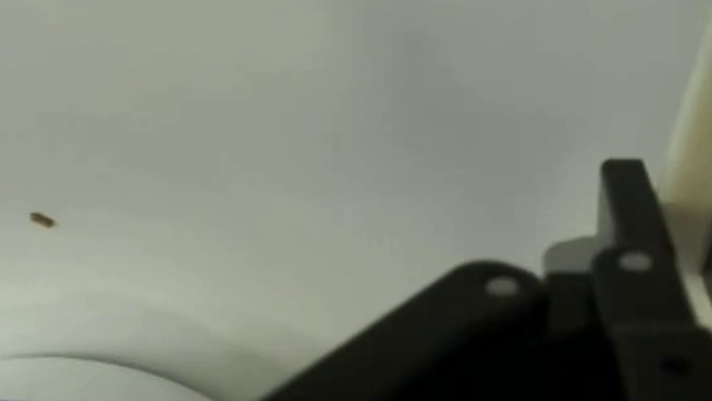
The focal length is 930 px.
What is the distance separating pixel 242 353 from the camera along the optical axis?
243 mm

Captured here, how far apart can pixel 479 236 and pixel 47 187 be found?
0.091 meters

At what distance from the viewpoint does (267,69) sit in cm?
17.8

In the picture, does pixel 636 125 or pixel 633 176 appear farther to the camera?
pixel 636 125

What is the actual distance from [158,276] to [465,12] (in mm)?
101

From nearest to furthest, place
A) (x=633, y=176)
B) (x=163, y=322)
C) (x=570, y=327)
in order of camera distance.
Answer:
1. (x=570, y=327)
2. (x=633, y=176)
3. (x=163, y=322)

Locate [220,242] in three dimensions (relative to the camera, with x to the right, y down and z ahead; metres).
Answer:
(-0.029, 0.009, 0.214)

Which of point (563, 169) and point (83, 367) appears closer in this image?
point (563, 169)

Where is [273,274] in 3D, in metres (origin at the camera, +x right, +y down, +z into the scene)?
(-0.018, 0.016, 0.219)

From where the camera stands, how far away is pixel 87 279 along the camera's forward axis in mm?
227

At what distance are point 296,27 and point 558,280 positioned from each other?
0.070 m

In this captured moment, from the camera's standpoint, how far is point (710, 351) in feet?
0.318

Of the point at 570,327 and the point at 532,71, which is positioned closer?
the point at 570,327

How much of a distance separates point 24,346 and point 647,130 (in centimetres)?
16.1

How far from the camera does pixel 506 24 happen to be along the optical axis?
16.5cm

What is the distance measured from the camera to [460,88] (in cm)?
17.6

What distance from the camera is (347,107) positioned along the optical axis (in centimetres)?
18.2

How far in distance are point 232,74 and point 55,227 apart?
0.201ft

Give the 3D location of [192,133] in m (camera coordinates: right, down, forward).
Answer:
(-0.032, -0.014, 0.191)

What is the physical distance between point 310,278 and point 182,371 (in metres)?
0.051

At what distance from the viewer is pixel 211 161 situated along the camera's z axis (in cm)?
19.6

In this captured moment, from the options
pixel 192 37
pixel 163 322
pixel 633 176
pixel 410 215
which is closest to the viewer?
pixel 633 176

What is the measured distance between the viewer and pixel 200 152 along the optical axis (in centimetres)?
19.5
